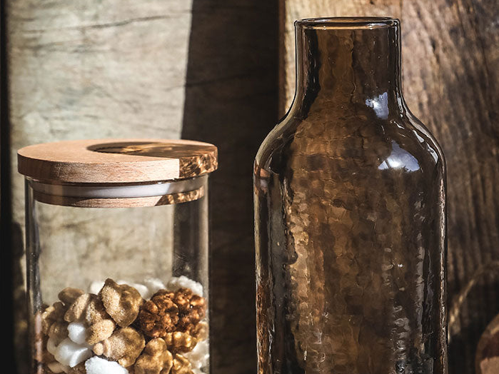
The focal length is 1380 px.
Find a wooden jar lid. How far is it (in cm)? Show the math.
Location: (117, 161)
Opposite edges: (18, 163), (215, 158)
Size in the image = √((215 − 18)² + (163 − 158)²) = 197 px
Real size ≈ 10.2 cm
Depth = focal length × real size ÷ size in the image = 1380 × 10.2 ÷ 197 = 71.5 cm
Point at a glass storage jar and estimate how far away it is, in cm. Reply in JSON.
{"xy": [118, 302], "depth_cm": 71.2}
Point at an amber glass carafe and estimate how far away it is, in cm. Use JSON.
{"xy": [350, 282], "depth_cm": 70.6}
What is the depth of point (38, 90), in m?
0.82
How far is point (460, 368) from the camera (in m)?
0.83
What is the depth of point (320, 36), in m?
0.68
